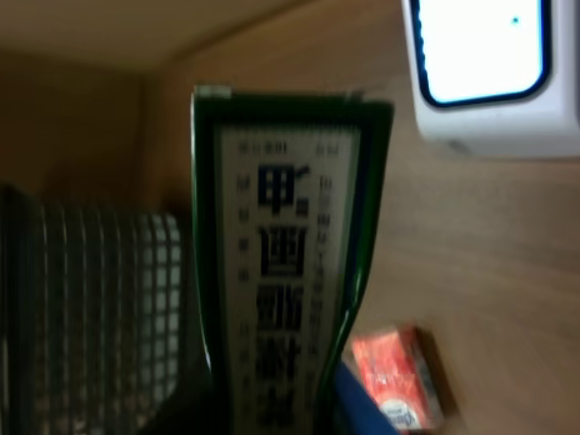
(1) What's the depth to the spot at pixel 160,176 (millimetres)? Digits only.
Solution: 768
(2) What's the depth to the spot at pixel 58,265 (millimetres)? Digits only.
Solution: 480
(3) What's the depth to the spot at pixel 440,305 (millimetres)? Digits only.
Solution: 320
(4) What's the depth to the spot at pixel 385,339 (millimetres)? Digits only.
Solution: 327
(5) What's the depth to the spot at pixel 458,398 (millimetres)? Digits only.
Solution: 309
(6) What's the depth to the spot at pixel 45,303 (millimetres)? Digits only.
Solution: 472
